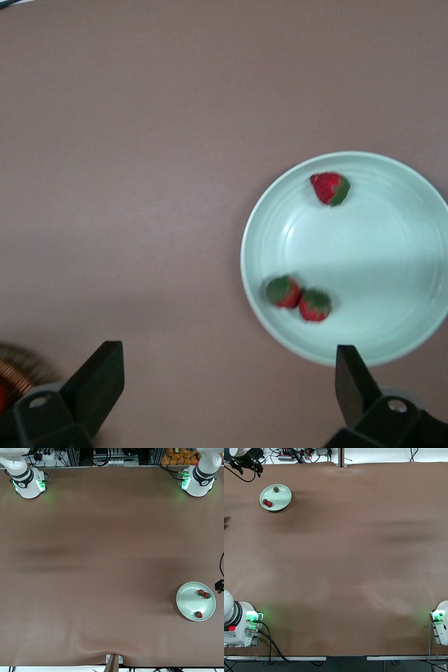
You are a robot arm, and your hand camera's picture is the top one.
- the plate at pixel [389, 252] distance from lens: 0.334 metres.
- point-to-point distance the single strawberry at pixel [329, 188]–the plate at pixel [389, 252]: 0.088 metres.
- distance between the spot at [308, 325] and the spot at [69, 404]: 0.274 metres.
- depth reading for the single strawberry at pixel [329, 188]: 0.320 metres.
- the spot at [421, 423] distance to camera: 0.094 metres.
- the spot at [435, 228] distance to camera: 0.315 metres.
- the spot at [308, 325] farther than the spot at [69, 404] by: 0.236 metres.
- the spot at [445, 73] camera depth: 0.323 metres.
